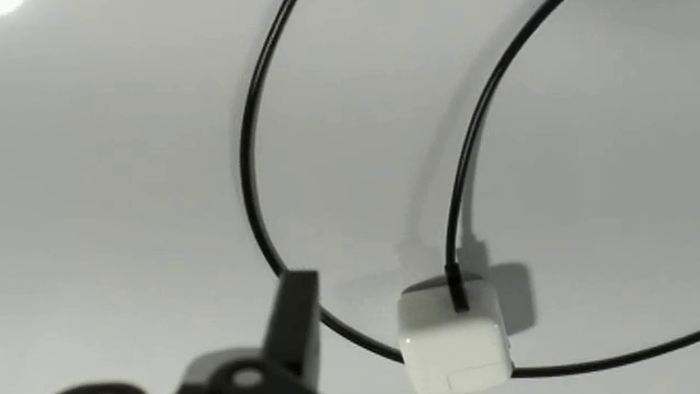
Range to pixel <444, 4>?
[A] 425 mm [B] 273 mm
B
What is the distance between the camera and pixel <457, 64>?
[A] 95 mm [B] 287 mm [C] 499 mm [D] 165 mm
B
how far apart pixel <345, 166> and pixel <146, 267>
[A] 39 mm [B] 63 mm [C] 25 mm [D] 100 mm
D
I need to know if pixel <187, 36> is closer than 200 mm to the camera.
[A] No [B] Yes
A
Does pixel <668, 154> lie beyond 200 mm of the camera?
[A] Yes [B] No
A
